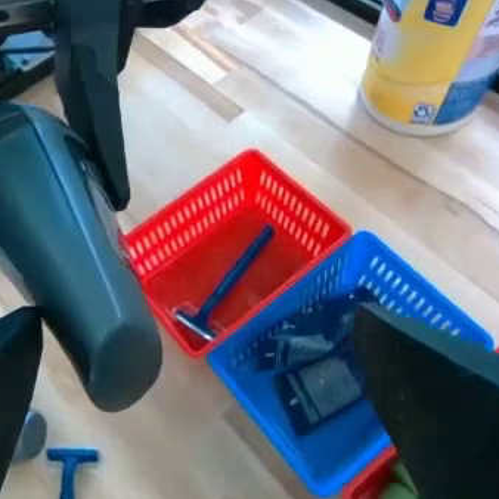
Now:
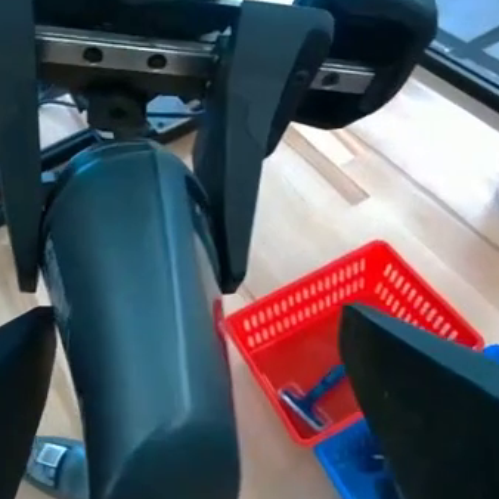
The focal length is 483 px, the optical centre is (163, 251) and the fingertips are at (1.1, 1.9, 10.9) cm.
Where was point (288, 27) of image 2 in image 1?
out of view
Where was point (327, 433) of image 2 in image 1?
[217, 340]
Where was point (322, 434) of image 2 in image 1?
[213, 342]
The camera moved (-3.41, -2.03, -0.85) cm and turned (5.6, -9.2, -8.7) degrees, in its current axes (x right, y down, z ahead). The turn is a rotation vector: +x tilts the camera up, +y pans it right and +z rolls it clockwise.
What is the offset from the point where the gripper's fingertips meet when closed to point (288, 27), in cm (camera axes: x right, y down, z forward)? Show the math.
In image 1: out of view, so can't triangulate
Estimated depth: about 13.1 cm
Right of the camera = (x - centre x) * depth / focal length = (288 - 163) * 13.1 / 483 = 3.4 cm
Down from the camera = (y - centre y) * depth / focal length = (27 - 251) * 13.1 / 483 = -6.1 cm
Offset = (right, down, depth) - fingertips = (3.4, -6.1, 13.1) - (1.1, 1.9, 10.9) = (2.3, -8.0, 2.2) cm
Between the fingers? no
